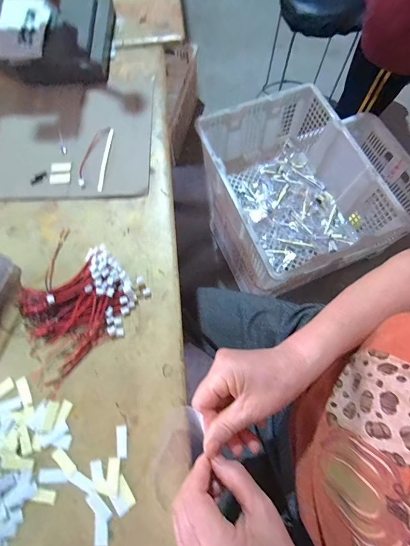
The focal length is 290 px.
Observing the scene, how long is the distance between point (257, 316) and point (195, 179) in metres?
0.923

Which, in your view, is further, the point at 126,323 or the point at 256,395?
the point at 126,323

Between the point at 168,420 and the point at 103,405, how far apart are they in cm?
7.2

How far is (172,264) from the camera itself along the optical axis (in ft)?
1.158

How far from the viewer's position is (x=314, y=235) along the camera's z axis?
2.600 feet

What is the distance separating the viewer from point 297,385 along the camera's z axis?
25.9 centimetres

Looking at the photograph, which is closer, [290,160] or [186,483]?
[186,483]

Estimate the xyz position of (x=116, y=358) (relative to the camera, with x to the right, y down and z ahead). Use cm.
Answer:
(-9.8, 9.5, 31.8)

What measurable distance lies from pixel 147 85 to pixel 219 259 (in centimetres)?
75.1

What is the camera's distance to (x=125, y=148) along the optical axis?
0.404 meters

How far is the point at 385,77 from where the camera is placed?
85.8 centimetres

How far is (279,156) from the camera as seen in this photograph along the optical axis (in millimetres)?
882

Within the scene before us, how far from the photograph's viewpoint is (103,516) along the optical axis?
0.887 ft

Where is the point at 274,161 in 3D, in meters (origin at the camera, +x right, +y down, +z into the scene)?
(0.213, -0.343, 0.878)

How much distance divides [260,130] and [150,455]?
0.855 metres

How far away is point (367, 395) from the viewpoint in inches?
10.65

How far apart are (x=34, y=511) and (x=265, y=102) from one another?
2.969ft

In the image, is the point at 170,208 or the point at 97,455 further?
the point at 170,208

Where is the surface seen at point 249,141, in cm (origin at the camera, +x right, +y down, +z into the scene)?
(13.5, -39.7, 86.6)

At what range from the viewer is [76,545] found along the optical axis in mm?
265

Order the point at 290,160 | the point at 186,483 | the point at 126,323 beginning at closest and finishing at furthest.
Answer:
the point at 186,483
the point at 126,323
the point at 290,160

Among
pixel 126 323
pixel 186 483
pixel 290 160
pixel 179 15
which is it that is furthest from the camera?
pixel 290 160

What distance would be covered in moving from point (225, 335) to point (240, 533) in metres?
0.335
